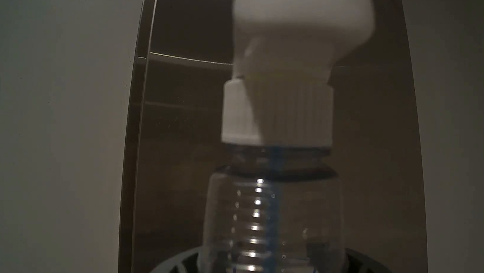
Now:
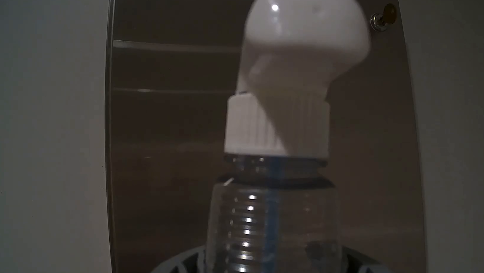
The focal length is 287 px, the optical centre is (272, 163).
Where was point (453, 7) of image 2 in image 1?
out of view
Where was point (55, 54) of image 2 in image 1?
out of view
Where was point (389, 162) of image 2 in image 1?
[391, 90]
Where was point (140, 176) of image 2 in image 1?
[175, 57]
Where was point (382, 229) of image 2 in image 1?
[385, 146]
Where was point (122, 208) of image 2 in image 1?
[154, 82]
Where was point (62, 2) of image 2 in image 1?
out of view
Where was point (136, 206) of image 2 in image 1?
[168, 82]
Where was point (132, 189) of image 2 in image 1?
[166, 66]
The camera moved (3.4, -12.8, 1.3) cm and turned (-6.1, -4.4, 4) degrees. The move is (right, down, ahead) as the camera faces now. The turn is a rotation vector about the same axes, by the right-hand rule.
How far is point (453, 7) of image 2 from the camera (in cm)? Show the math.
Same point in image 1: out of view, so can't triangulate
Depth by eye ≈ 40.7 cm
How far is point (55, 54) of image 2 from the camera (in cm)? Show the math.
Same point in image 1: out of view, so can't triangulate
Depth by eye ≈ 27.0 cm
